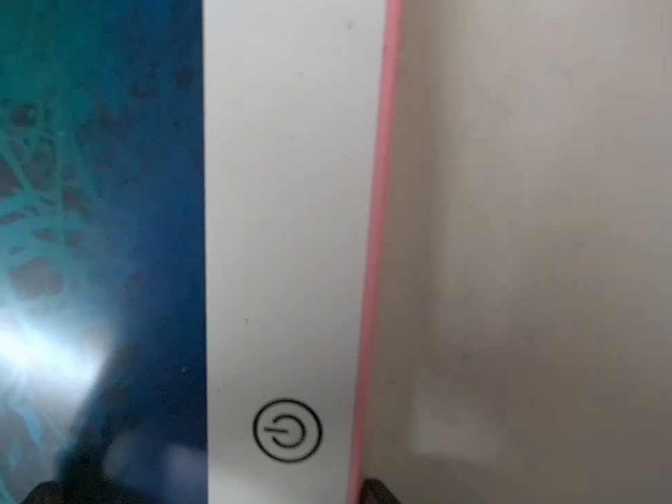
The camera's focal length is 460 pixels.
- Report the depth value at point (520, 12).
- Point (520, 12) sits about 9.3 centimeters away.
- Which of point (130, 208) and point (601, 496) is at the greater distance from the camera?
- Point (601, 496) is farther.
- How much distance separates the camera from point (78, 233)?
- Maybe 7.4 centimeters.
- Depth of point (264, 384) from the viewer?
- Estimated at 8.9 centimeters.
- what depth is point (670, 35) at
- The camera is 9.4 centimeters from point (670, 35).
